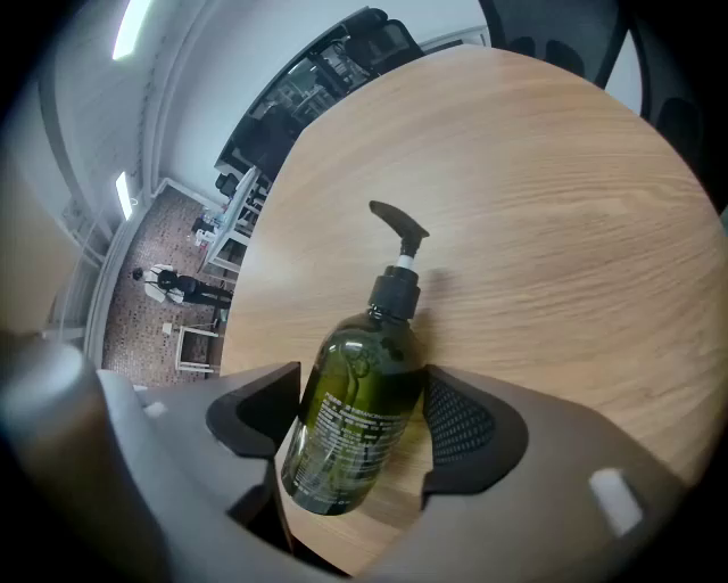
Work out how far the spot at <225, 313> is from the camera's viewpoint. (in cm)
239.8
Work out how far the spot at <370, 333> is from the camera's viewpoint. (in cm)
7.0
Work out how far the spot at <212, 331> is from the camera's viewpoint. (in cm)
270.7
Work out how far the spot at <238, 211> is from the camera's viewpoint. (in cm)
104.9
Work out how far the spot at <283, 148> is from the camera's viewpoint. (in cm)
101.1
